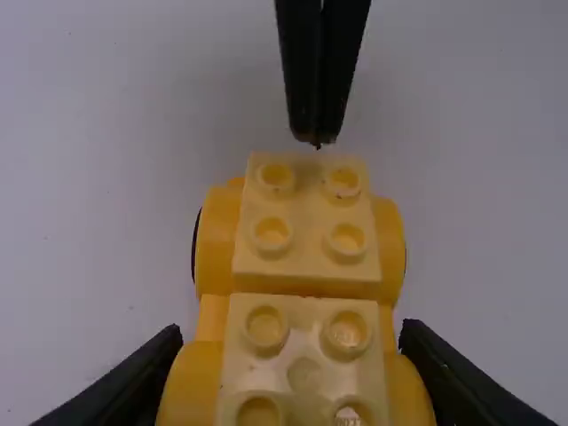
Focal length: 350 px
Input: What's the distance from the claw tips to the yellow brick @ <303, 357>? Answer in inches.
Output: 1.2 inches.
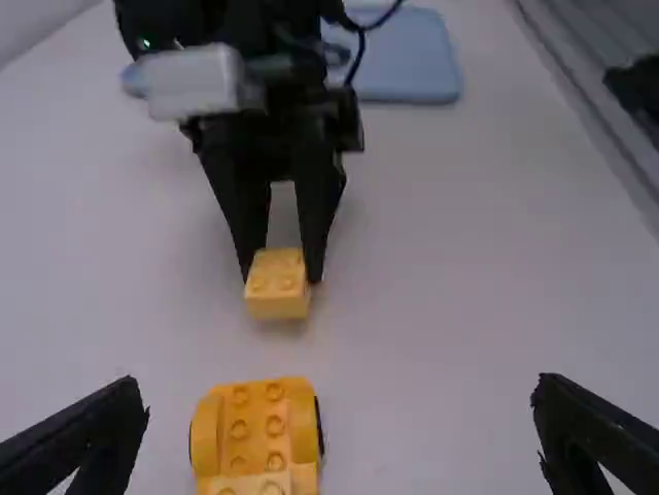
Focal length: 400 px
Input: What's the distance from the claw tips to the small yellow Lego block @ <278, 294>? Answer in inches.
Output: 5.0 inches.
